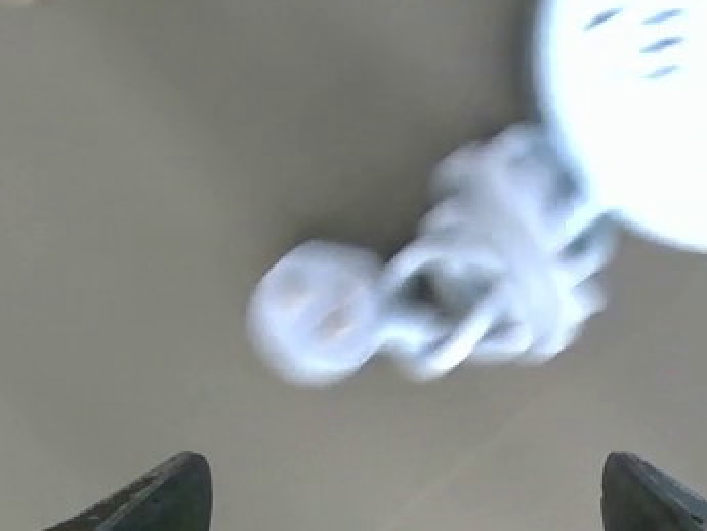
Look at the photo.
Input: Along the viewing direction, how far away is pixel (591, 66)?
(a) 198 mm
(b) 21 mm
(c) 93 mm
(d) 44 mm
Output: a
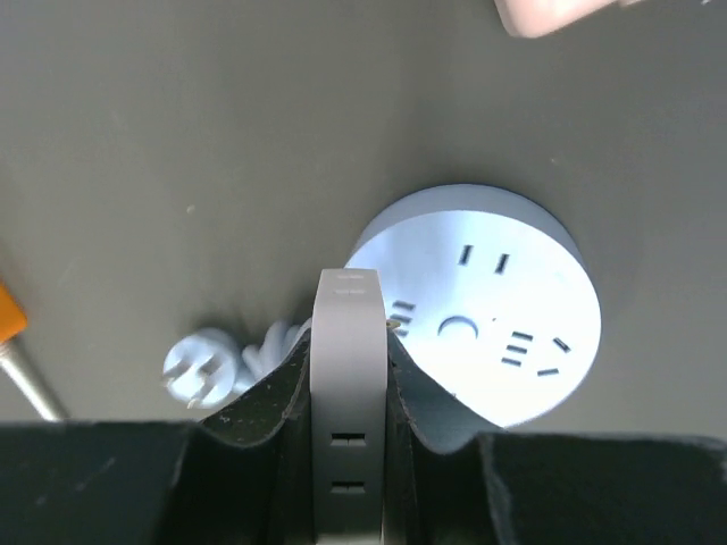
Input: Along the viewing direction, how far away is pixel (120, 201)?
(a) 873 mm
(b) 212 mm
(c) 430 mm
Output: b
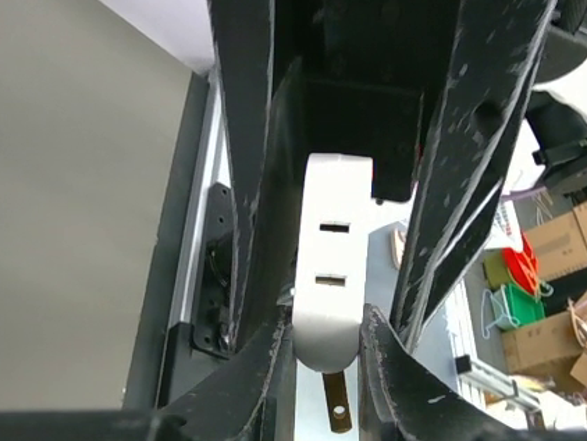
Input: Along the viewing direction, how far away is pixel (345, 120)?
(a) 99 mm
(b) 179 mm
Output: b
